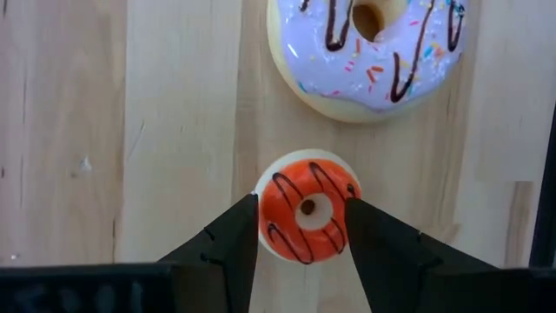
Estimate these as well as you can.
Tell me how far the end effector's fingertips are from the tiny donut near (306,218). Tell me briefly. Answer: 8 mm away.
